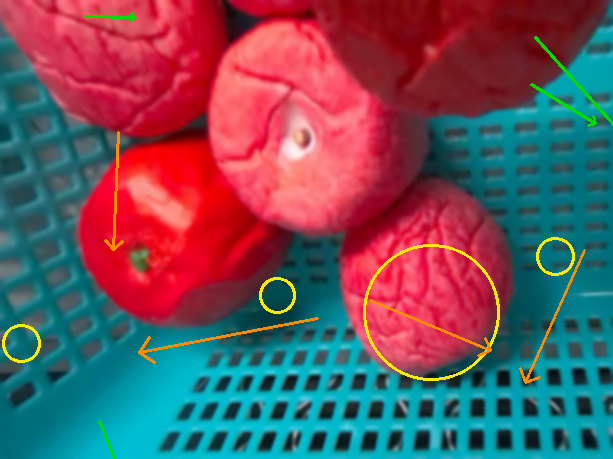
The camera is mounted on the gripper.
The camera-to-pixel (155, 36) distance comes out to 17.7 centimetres.
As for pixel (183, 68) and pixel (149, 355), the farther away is pixel (149, 355).
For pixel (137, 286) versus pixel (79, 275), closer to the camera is pixel (137, 286).
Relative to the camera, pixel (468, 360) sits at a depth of 20.1 centimetres.
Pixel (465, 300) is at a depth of 16.4 centimetres.
